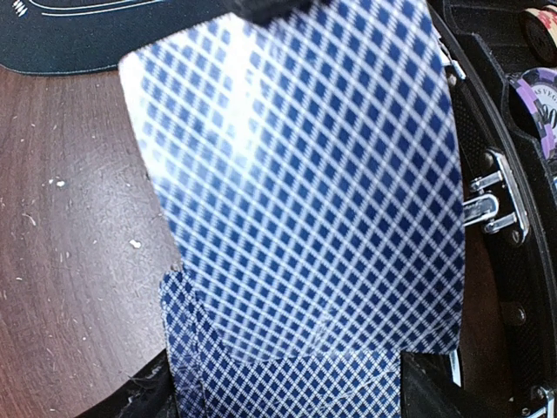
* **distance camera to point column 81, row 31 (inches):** 5
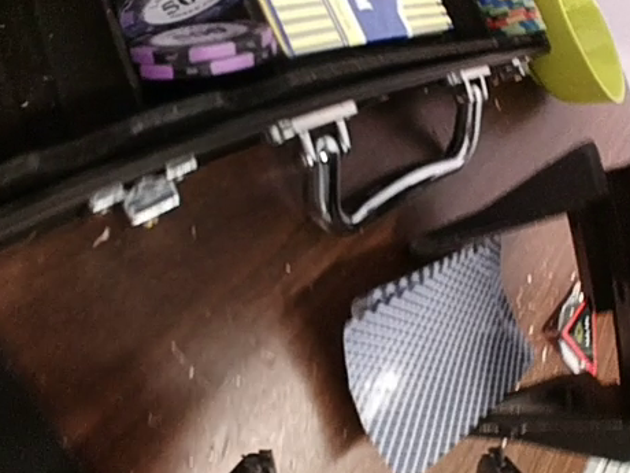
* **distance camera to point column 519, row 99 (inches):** 11
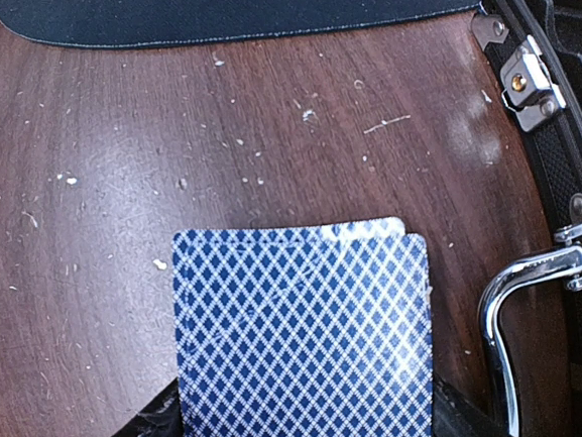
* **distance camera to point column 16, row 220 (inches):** 4
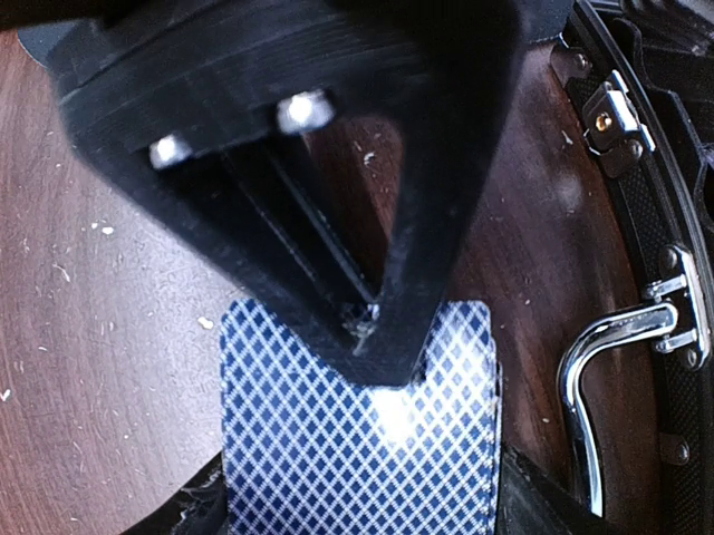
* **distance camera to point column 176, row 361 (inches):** 4
